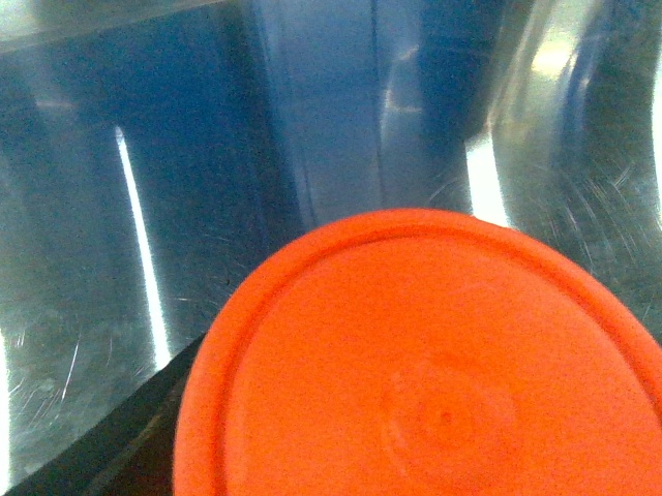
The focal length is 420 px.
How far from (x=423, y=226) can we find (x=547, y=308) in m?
0.022

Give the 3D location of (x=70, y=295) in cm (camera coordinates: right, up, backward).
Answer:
(-12.2, -1.8, -19.1)

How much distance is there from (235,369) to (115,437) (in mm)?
22

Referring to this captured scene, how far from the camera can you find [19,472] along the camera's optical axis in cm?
14.5

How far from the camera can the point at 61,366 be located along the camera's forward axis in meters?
0.169

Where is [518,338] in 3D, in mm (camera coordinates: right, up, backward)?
(26, -12, -60)

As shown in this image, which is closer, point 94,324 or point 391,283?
point 391,283

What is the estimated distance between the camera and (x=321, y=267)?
0.209 feet

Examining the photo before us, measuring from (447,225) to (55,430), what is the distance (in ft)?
0.545

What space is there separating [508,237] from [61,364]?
181 mm

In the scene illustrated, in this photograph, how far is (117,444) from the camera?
0.061 m

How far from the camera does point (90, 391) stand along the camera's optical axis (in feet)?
0.534

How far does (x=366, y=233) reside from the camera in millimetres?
65

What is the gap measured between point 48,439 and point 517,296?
0.171 meters

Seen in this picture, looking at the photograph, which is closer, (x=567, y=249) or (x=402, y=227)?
(x=402, y=227)

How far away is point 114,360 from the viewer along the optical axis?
17.1 cm

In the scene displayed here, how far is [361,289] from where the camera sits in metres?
0.062

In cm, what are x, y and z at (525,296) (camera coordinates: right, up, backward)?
(2.8, -0.6, -6.2)

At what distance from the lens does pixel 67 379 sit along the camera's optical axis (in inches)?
6.51

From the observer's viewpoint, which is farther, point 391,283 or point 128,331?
point 128,331
